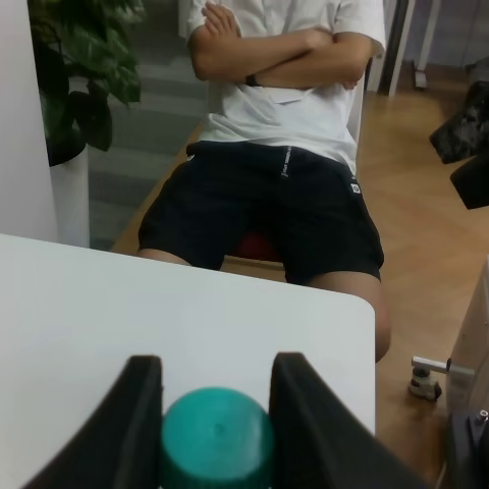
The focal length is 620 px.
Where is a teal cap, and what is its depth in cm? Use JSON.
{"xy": [216, 441], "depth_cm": 10.8}
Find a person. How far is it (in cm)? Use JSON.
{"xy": [275, 153], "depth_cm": 110.4}
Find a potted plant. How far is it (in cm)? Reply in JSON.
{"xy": [94, 117], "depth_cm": 144.8}
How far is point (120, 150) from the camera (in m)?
2.430
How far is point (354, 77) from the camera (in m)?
1.139
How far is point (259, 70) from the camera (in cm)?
116.5
